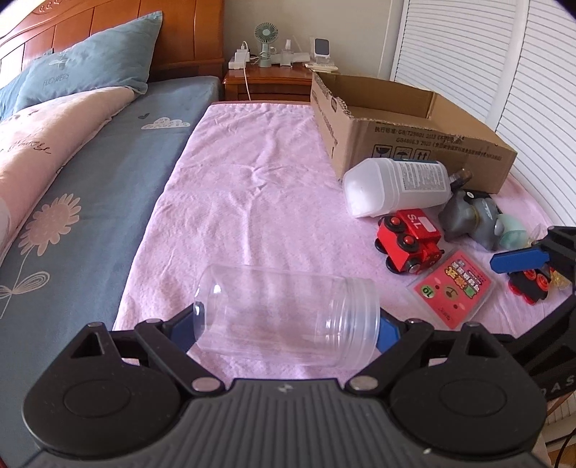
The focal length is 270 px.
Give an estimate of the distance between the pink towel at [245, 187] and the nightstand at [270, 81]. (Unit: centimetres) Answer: ~75.6 cm
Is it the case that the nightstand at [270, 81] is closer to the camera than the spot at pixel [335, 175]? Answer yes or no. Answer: no
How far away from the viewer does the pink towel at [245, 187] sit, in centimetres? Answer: Roughly 26.1 cm.
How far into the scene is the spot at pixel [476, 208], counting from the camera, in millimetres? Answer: The depth is 210 mm.
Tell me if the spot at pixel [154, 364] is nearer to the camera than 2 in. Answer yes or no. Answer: no
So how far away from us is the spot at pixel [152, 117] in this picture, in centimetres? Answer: Its depth is about 60.4 cm.
